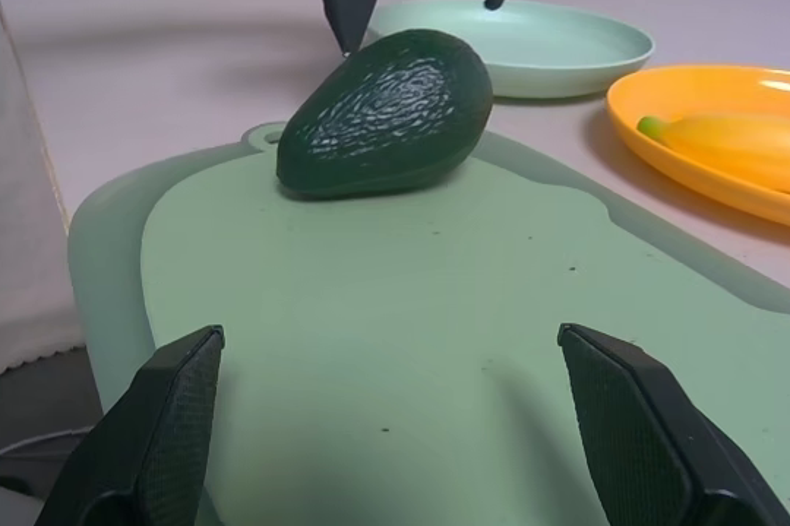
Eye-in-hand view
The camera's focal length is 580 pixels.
(1) Please work out how wide the avocado near 400,114 is.
(a) 37 millimeters
(b) 60 millimeters
(c) 14 millimeters
(d) 23 millimeters
Solution: (b) 60 millimeters
(2) In the real world, how long is the avocado near 400,114?
(a) 126 millimeters
(b) 87 millimeters
Solution: (b) 87 millimeters
(3) Measure the straight-line distance from the green cutting board near 397,439 to the avocado near 400,114.
(a) 132 millimeters
(b) 63 millimeters
Solution: (a) 132 millimeters
(4) Say which is nearer to the lens: the green cutting board near 397,439 or the avocado near 400,114.
(a) the green cutting board
(b) the avocado
Solution: (a) the green cutting board
